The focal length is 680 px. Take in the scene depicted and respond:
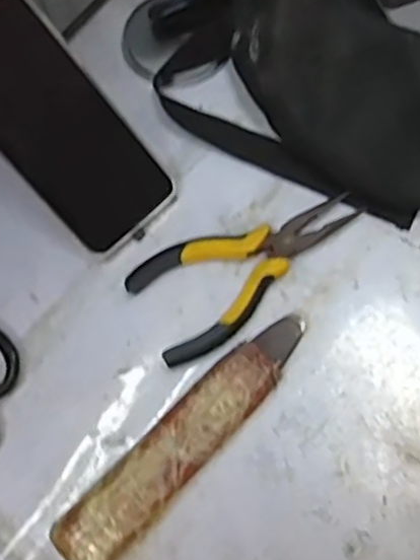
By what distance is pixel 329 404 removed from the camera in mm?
414

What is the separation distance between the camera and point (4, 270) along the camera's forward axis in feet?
1.491

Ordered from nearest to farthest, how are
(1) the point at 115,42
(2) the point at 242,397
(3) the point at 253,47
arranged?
1. (2) the point at 242,397
2. (3) the point at 253,47
3. (1) the point at 115,42

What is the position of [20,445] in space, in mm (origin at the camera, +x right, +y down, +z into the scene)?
(-115, 101, 421)

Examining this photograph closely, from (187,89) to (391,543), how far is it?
0.328 meters

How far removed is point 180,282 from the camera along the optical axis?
442mm

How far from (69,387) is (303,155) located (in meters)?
0.213

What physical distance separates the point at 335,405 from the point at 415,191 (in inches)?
5.89

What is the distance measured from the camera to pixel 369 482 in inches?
15.66

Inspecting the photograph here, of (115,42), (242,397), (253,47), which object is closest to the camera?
(242,397)

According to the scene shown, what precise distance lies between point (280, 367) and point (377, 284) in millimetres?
85

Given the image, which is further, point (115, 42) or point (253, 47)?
point (115, 42)

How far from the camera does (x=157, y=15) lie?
48.7 centimetres

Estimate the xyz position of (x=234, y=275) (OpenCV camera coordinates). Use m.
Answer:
(0.017, -0.003, 0.446)

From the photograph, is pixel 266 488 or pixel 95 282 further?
pixel 95 282

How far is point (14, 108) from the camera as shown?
0.416 meters

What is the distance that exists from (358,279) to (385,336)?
4.0cm

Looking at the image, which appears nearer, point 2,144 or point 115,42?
point 2,144

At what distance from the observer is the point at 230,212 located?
457mm

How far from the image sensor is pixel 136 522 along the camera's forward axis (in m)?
0.388

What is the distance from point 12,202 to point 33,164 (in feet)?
0.161

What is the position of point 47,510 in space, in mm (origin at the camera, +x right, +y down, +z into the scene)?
(-96, 136, 408)

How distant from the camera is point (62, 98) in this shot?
1.392 feet
